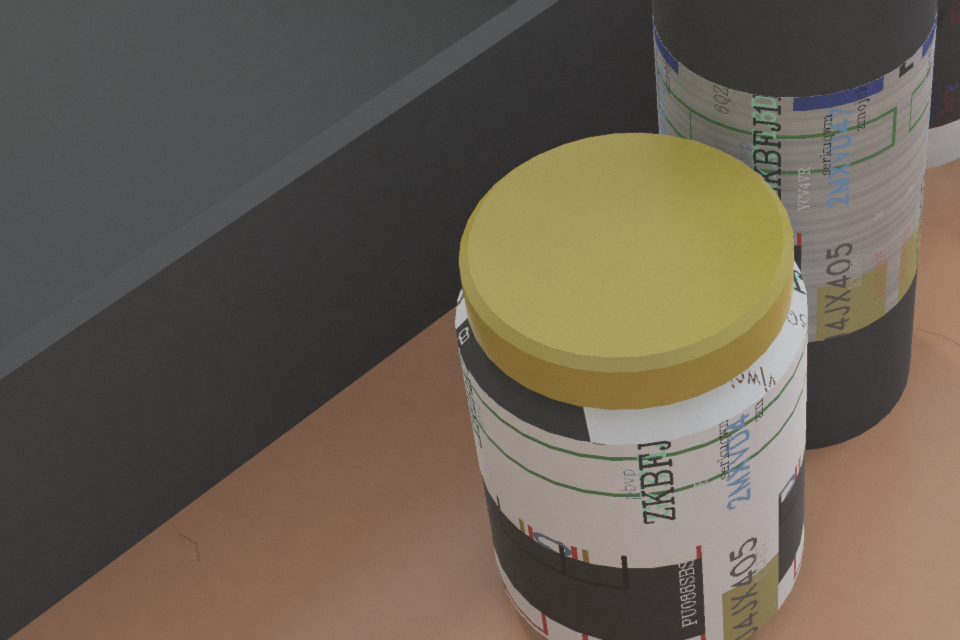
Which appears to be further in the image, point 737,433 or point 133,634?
point 133,634

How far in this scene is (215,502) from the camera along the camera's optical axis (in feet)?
1.615

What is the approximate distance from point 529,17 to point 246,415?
122mm

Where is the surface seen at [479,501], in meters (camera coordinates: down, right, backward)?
(0.045, 0.000, -0.483)

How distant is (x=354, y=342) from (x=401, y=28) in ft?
0.459

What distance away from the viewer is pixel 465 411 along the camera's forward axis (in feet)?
1.651

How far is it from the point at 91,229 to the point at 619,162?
0.209 metres

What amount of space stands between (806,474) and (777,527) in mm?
58

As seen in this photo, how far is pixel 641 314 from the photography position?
1.233 feet

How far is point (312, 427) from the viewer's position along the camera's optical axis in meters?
0.505

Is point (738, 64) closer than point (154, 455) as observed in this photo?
Yes

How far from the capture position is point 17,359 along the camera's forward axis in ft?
1.407

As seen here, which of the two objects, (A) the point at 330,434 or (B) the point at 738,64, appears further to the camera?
(A) the point at 330,434

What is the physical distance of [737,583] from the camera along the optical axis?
0.423m

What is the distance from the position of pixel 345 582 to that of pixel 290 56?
0.198m

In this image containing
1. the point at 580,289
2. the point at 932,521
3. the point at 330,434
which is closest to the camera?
the point at 580,289

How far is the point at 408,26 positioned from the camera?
608 mm

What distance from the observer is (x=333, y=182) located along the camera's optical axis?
1.537ft

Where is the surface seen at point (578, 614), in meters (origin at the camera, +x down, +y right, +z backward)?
(0.065, 0.022, -0.430)

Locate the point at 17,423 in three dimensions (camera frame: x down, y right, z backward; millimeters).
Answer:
(23, -103, -436)

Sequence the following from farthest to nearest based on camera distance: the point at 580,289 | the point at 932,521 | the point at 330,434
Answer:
the point at 330,434
the point at 932,521
the point at 580,289

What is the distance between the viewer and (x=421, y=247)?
505 mm

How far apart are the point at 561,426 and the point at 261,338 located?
0.392 ft
